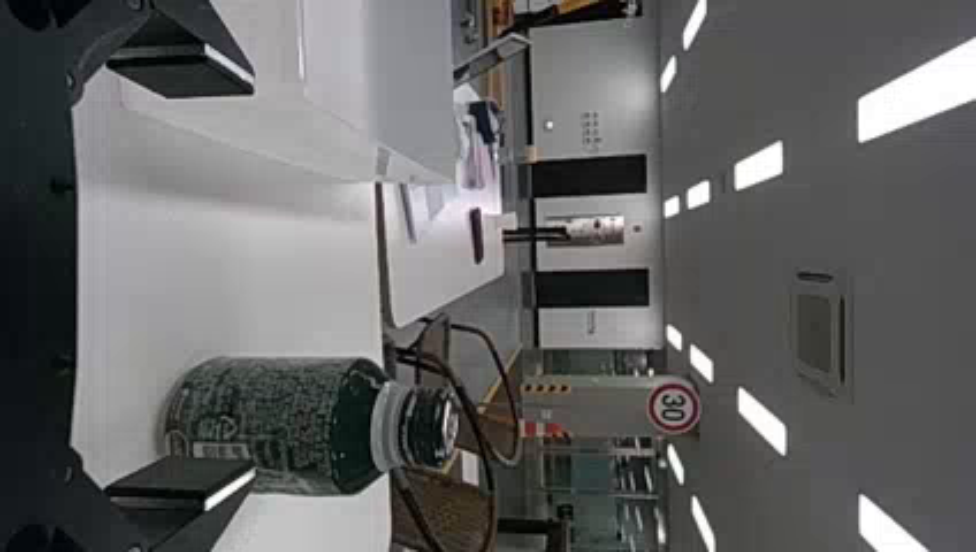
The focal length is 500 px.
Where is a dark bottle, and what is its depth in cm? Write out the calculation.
Position in the image: (314, 417)
Edges: (311, 359), (311, 495)
Span in pixels = 495 - 359 = 136 px
Actual span: about 6.3 cm
Depth = focal length * actual span / span in pixels = 500 * 6.3 / 136 = 23.2 cm
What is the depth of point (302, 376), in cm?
23.7
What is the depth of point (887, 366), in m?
2.789
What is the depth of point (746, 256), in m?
4.919
